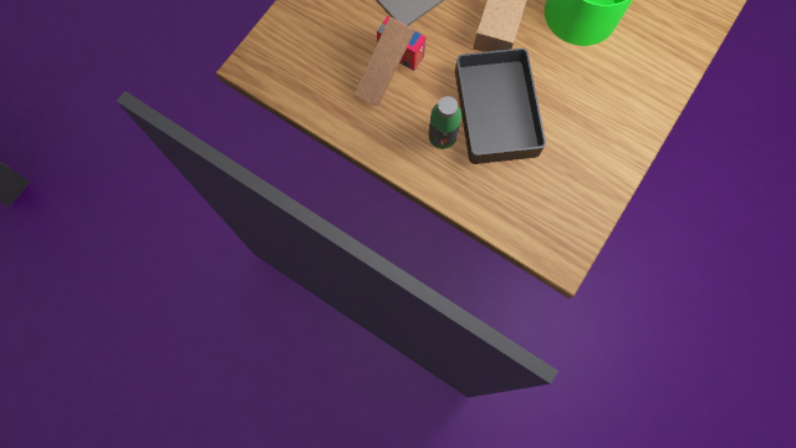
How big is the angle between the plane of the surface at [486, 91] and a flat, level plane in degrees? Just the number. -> 0
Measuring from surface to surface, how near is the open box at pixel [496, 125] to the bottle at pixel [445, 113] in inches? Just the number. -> 0.5
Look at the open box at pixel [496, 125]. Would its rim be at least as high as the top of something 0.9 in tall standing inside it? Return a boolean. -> true
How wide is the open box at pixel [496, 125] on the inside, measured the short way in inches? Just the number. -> 4.5
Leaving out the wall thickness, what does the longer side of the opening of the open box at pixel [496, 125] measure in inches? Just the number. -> 7.0
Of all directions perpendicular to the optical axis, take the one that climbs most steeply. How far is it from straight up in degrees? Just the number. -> 74
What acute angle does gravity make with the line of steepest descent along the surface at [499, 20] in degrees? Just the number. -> 90
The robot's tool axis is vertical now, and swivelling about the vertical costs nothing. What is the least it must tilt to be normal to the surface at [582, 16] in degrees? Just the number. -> 89
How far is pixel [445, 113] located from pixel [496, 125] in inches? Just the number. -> 5.8
